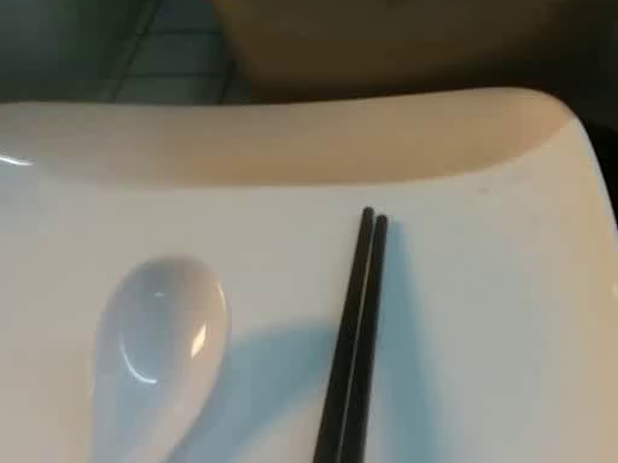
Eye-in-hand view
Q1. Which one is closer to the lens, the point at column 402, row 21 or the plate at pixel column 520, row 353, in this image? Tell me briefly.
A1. The plate at pixel column 520, row 353 is nearer the lens.

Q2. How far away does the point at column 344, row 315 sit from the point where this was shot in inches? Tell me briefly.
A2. About 13.2 in.

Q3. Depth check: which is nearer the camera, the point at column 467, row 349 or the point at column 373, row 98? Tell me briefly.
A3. The point at column 467, row 349 is the nearer one.

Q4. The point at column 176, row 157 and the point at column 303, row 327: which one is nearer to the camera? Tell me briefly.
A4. It's the point at column 303, row 327.

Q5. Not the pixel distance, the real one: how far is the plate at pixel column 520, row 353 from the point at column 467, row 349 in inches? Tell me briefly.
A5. Looks like 0.6 in.

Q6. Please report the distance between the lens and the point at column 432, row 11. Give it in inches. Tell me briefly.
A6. Looks like 14.4 in.

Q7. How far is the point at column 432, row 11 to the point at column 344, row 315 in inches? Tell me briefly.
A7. They're about 4.3 in apart.

